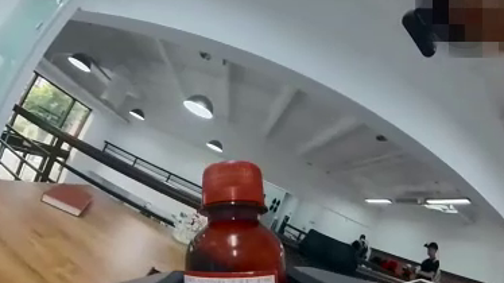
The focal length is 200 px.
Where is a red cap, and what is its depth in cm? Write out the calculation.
Location: (228, 181)
Endpoints: (202, 183), (262, 183)
Span in pixels = 262 - 202 = 60 px
Physical span ≈ 2.8 cm
Depth = focal length · physical span / span in pixels = 200 · 2.8 / 60 = 9.3 cm
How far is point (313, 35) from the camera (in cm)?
157.9
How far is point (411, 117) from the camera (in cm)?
145.4
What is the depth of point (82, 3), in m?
1.545
